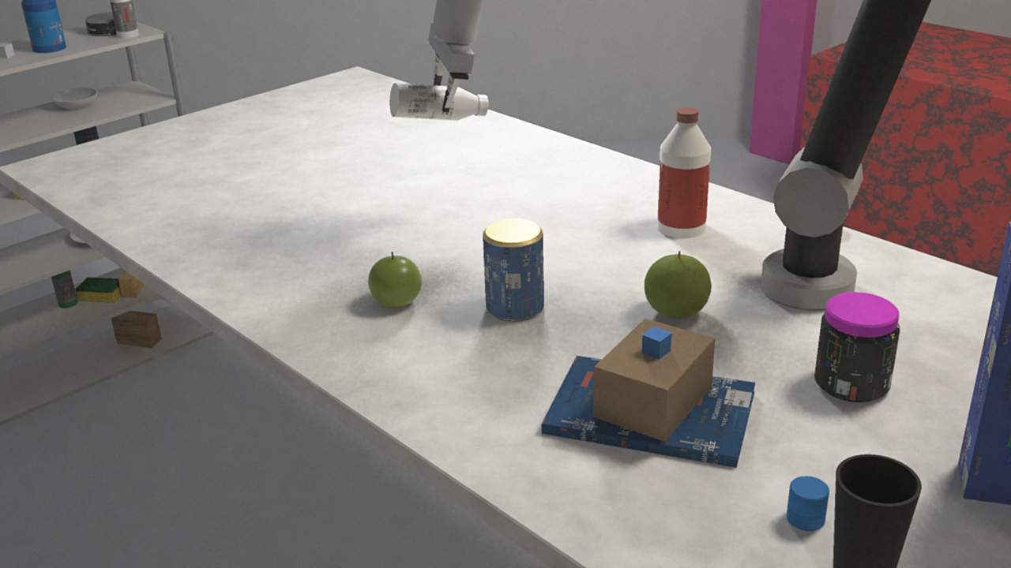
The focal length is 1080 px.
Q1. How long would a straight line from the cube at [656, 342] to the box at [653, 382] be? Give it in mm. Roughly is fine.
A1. 48

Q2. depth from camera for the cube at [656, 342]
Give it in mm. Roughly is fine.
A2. 1103

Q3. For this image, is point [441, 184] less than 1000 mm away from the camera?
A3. Nope

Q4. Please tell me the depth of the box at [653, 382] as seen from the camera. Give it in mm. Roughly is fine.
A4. 1074

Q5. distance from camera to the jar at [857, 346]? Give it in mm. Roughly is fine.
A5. 1125

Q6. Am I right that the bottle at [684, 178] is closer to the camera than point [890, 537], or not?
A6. Nope

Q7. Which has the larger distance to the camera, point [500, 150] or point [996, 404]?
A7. point [500, 150]

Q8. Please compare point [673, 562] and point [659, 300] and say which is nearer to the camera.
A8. point [673, 562]

